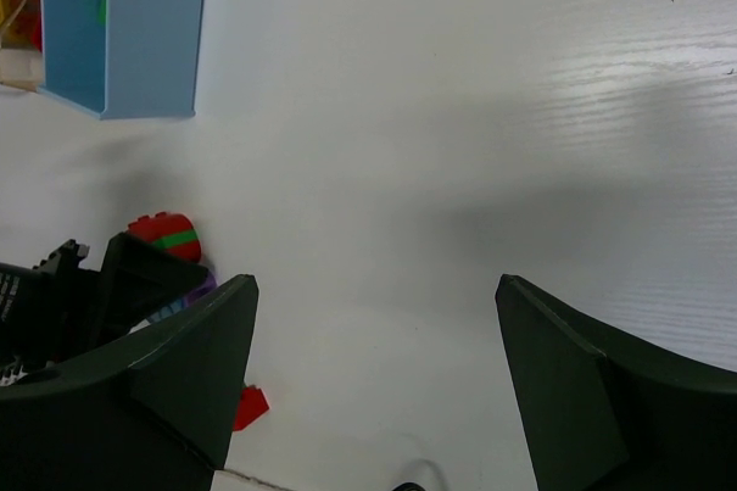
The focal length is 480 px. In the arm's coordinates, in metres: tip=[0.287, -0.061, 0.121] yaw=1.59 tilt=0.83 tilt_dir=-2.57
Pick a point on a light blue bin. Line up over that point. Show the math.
Light blue bin: pixel (130, 66)
Going straight down, the gripper lands at: (502, 215)
Offset right in the image ≈ -0.229 m
Offset up in the image ≈ 0.089 m
Image right, in the arm's axes = (cos(yaw), sin(yaw)) = (cos(1.59), sin(1.59)) = (-0.019, 1.000)
Image up, in the arm's axes = (-sin(yaw), cos(yaw)) = (-1.000, -0.019)
Move = offset right × image right + offset up × image up = -0.229 × (-0.019, 1.000) + 0.089 × (-1.000, -0.019) = (-0.085, -0.231) m
Target = tip + move = (0.287, -0.061) + (-0.085, -0.231) = (0.202, -0.292) m
Distance to move = √((-0.085)² + (-0.231)²) = 0.246 m
Lined up before moving (within 0.02 m)? 0.246 ≥ 0.02, so no
